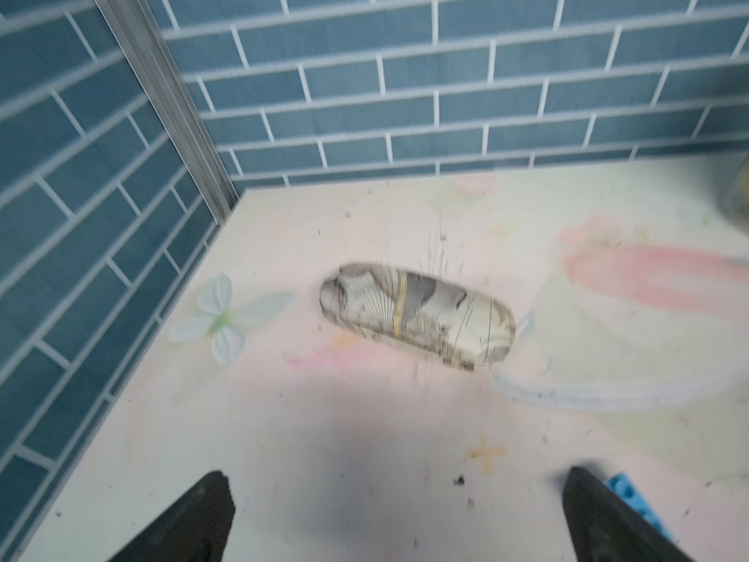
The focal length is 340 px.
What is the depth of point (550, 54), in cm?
38.0
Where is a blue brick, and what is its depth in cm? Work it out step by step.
Location: (401, 26)
Edges: (243, 47), (431, 23)
Size in pixels = √((431 - 243)² + (47 - 23)²) = 190 px
Actual size ≈ 21.6 cm
Distance from the camera = focal length · actual size / size in pixels = 340 · 21.6 / 190 = 38.7 cm
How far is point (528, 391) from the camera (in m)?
0.23
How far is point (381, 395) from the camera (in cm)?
24.2
